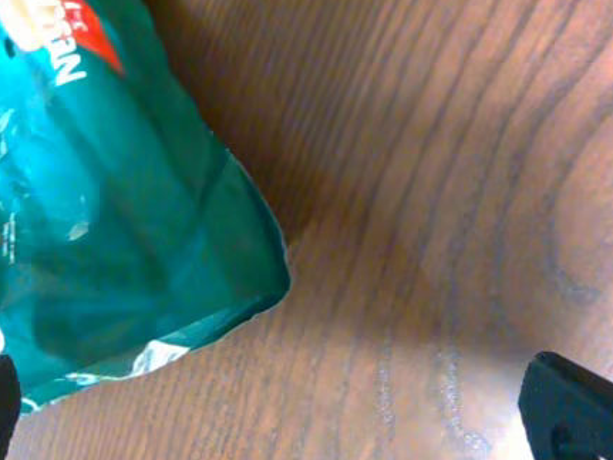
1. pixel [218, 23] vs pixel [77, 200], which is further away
Pixel [218, 23].
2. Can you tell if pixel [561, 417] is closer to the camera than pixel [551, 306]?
Yes.
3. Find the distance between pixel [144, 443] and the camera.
191 mm.
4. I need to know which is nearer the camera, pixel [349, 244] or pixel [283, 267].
Pixel [283, 267].
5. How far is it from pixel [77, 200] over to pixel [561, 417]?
117 mm.
